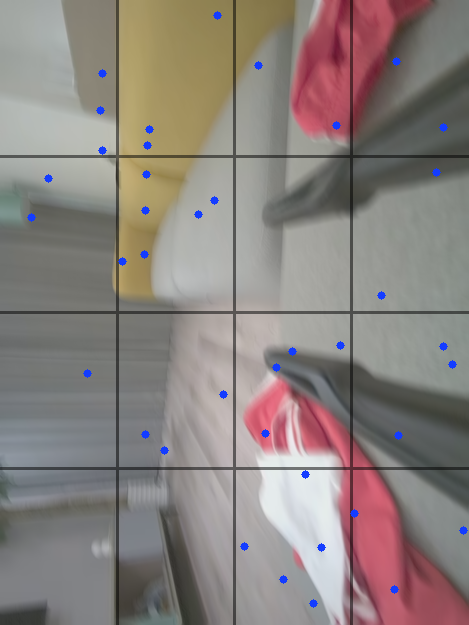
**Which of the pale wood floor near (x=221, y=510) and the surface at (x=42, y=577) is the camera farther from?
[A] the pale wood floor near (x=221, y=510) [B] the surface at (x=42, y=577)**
B

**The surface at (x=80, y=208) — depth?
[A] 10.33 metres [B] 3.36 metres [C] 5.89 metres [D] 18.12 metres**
B

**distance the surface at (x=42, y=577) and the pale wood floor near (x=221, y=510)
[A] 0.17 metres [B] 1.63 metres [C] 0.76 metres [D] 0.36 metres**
B

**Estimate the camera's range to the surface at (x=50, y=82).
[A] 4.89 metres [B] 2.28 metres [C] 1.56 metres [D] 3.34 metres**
C

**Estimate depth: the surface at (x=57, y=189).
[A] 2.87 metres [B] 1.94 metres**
A

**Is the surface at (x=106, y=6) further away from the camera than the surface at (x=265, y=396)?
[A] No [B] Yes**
B

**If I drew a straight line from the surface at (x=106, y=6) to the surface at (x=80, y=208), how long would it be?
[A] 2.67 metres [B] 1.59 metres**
A

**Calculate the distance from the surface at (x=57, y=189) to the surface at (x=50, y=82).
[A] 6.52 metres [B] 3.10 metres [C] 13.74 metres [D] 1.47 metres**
D

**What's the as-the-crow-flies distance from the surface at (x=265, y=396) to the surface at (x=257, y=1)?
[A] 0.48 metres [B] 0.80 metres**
B

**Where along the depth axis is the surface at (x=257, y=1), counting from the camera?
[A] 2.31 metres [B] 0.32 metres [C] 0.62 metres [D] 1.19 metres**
C

